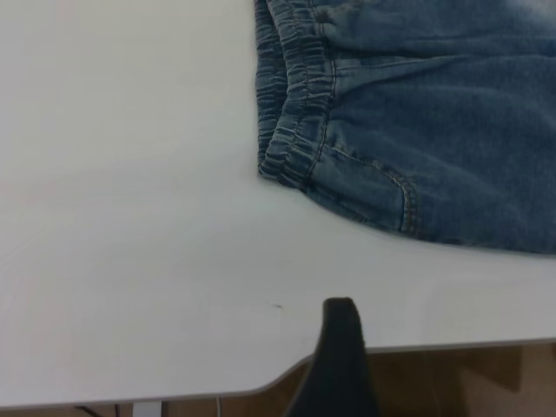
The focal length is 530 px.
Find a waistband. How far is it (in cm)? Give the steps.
Pixel: (296, 65)
Opposite edges: (257, 94), (333, 93)
Span in the image = sqrt((333 - 257)^2 + (94 - 93)^2) = 76 px
True span: about 7.1 cm
Distance from the camera = focal length * true span / span in the image = 530 * 7.1 / 76 = 49.5 cm
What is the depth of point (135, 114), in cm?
49.5
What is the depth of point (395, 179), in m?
0.447
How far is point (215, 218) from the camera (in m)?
0.444
